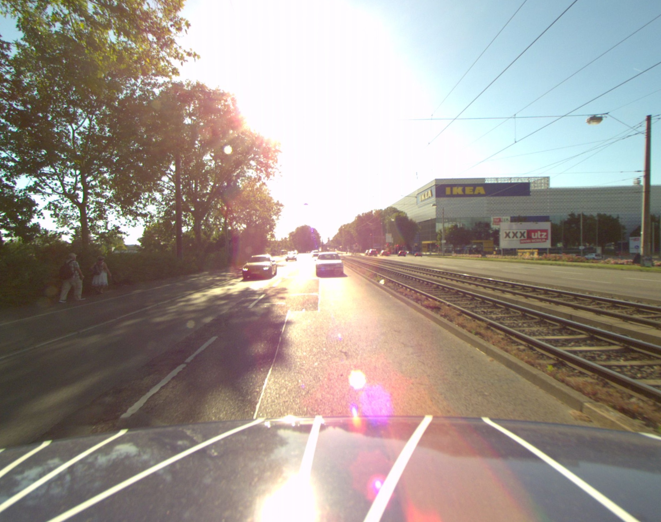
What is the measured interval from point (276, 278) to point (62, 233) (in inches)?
430

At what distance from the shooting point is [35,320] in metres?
8.29

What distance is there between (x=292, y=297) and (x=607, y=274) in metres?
20.6

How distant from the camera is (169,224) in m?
26.6

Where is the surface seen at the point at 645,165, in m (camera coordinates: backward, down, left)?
(-25.66, -7.34, -23.98)

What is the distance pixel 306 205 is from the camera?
42.7m

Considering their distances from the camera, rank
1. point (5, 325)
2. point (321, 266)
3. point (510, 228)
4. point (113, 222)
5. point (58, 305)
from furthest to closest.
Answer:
point (510, 228)
point (321, 266)
point (113, 222)
point (58, 305)
point (5, 325)

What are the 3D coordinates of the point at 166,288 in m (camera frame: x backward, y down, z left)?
(-15.46, 1.31, 7.98)

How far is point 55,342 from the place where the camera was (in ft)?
20.9

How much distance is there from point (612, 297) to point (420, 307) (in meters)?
6.59

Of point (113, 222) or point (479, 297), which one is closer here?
point (479, 297)

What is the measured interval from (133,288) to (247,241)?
3687cm

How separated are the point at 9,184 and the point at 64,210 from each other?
4.42 m

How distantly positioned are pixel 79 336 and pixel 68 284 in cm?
505

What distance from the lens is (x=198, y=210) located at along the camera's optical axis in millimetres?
30084

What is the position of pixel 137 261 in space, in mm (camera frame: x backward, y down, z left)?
(-17166, 42, 10495)

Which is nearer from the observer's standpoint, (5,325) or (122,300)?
(5,325)

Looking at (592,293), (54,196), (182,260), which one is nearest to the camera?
(592,293)

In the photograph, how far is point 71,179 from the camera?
16334mm

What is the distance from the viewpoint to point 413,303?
400 inches

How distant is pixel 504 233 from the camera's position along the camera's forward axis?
54.2m

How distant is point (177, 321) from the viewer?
8.25 m

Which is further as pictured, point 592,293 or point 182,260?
point 182,260
